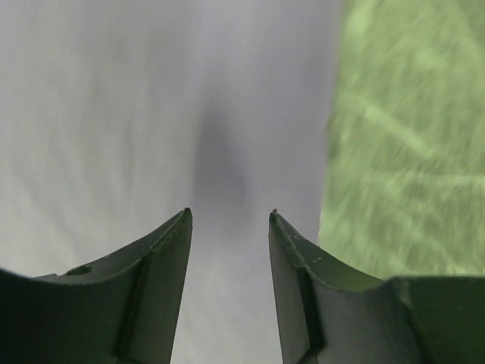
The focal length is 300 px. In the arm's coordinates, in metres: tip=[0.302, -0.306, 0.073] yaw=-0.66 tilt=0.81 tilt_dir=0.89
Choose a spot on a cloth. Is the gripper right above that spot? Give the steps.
Cloth: pixel (405, 195)
Where the gripper would land: (231, 203)
Gap right in the image ≈ 0.124 m
Gap up in the image ≈ 0.006 m
Image right, in the arm's axes = (cos(yaw), sin(yaw)) = (cos(-0.66), sin(-0.66)) = (0.790, -0.613)
Image up, in the arm's axes = (-sin(yaw), cos(yaw)) = (0.613, 0.790)
Move = gap right × image right + gap up × image up = 0.124 × (0.790, -0.613) + 0.006 × (0.613, 0.790) = (0.102, -0.071) m
Target = tip + move = (0.302, -0.306) + (0.102, -0.071) = (0.404, -0.377) m
Distance to move = √(0.102² + (-0.071)²) = 0.124 m
Lined up (within 0.02 m)? 0.124 ≥ 0.02, so no
